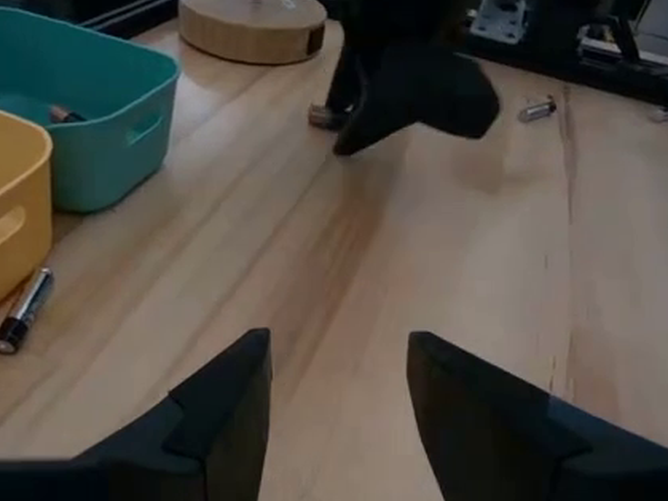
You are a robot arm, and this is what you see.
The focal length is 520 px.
1. Can you tell how far the spot at pixel (566, 32) is from the camera?
Roughly 536 mm.
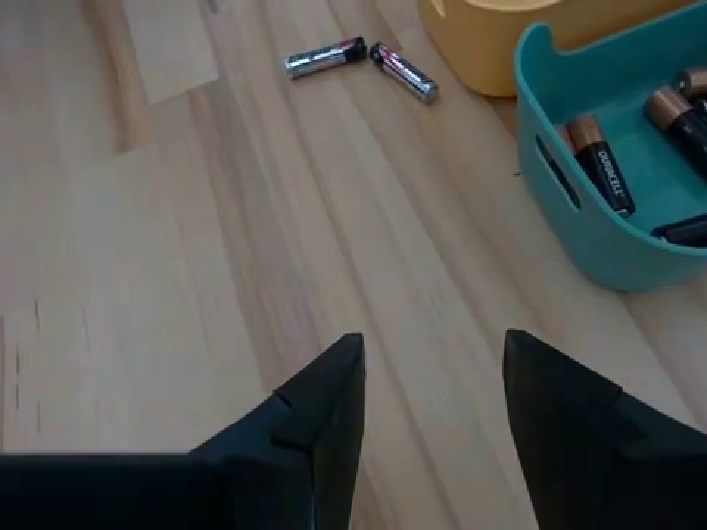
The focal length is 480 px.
2. Can you tell how far the spot at pixel (136, 211) is from the camera?
Roughly 239 mm.
